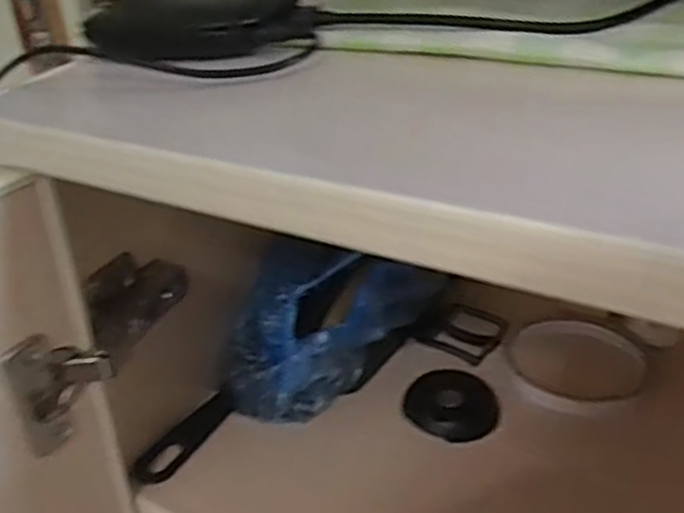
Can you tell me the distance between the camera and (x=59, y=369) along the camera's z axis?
350mm

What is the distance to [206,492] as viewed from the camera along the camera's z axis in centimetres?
42.0

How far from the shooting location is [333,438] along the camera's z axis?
1.470 ft

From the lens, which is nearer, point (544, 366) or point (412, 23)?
point (412, 23)

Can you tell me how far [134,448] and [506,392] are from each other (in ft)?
0.732

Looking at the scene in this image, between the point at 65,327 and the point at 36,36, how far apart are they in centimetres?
29.7

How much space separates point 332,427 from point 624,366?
0.180m

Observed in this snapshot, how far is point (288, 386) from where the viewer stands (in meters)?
0.440

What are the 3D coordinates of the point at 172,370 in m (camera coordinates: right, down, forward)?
(-0.100, 0.067, 0.440)

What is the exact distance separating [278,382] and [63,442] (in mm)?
134

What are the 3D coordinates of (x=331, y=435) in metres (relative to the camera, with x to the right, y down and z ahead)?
(-0.007, 0.104, 0.451)

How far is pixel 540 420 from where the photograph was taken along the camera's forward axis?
18.24 inches

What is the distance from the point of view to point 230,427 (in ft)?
1.496

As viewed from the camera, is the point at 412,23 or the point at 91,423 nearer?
the point at 412,23

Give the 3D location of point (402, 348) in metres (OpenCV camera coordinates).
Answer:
(0.039, 0.061, 0.516)

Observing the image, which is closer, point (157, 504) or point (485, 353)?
point (157, 504)

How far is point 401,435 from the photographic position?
0.449 meters

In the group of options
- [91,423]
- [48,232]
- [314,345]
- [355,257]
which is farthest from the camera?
[355,257]

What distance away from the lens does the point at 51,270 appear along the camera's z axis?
323 millimetres

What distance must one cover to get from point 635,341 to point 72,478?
1.131 feet

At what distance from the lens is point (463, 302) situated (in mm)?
545

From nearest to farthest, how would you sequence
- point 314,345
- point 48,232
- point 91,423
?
point 48,232 → point 91,423 → point 314,345

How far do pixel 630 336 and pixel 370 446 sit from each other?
0.185 meters
